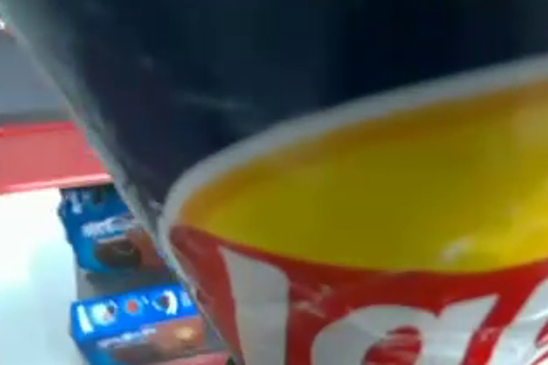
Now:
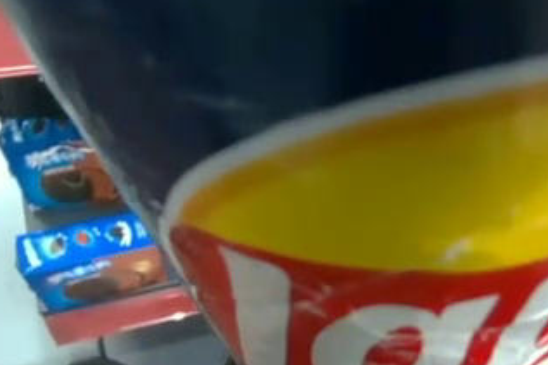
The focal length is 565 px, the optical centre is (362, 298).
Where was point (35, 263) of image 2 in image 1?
[87, 329]
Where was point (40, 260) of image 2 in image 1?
[92, 326]
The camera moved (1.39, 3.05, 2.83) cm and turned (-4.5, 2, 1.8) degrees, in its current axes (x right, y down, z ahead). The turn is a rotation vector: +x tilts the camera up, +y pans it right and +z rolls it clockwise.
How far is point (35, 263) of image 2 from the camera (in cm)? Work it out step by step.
Match in image 1: (87, 329)
Lens distortion: small
Corrected for the turn = (87, 329) rotated by (4.5, -2, -1.8) degrees = (63, 294)
Parallax in y = 294 - 263 = 31 px
Pixels from centre = 294 - 298 = -4 px
Depth = (focal length · move down - pixels from centre · move ahead) / parallax = (565 · 3.05 - (-4) · 2.83) / 31 = (1723.25 - (-11.32)) / 31 = 1734.57 / 31 = 56.0 cm
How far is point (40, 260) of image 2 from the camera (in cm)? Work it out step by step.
Match in image 1: (92, 326)
Lens distortion: small
Corrected for the turn = (92, 326) rotated by (4.5, -2, -1.8) degrees = (68, 291)
Parallax in y = 291 - 260 = 31 px
Pixels from centre = 291 - 298 = -7 px
Depth = (focal length · move down - pixels from centre · move ahead) / parallax = (565 · 3.05 - (-7) · 2.83) / 31 = (1723.25 - (-19.81)) / 31 = 1743.06 / 31 = 56.2 cm
